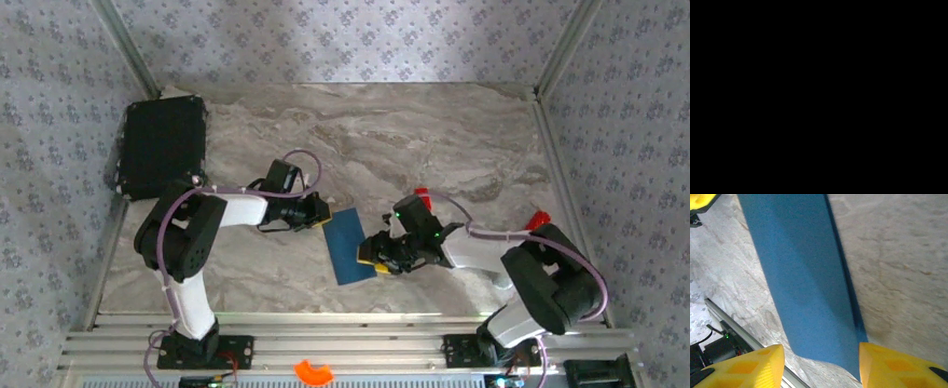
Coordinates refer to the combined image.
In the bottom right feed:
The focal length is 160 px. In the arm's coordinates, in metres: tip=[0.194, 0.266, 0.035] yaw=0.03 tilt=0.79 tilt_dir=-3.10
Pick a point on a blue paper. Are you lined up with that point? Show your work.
Blue paper: at (805, 283)
Where the gripper would land, going straight down: (841, 334)
Gap right in the picture ≈ -0.033 m
Gap up in the picture ≈ 0.028 m
Picture right, in the arm's axes = (cos(yaw), sin(yaw)) = (cos(0.03), sin(0.03)) = (1.000, 0.030)
Picture up, in the arm's axes = (-sin(yaw), cos(yaw)) = (-0.030, 1.000)
Move = gap right * picture right + gap up * picture up = -0.033 * (1.000, 0.030) + 0.028 * (-0.030, 1.000) = (-0.034, 0.027) m
Goal = tip + move = (0.194, 0.266) + (-0.034, 0.027) = (0.160, 0.293) m
Length of the move = sqrt((-0.034)^2 + 0.027^2) = 0.043 m
Lined up (within 0.02 m)? 0.043 >= 0.02, so no
